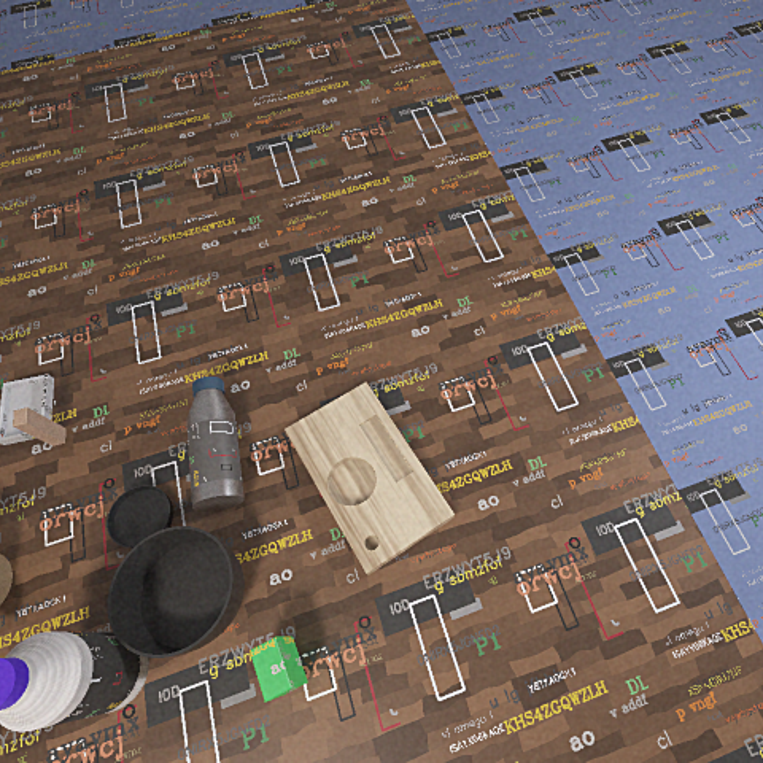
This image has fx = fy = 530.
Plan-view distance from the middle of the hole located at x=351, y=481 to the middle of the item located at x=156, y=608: 7 inches
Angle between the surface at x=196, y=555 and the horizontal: 0 degrees
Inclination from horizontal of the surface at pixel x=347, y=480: 0 degrees
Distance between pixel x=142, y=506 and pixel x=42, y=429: 5 inches
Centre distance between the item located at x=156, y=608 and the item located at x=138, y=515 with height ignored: 4 inches
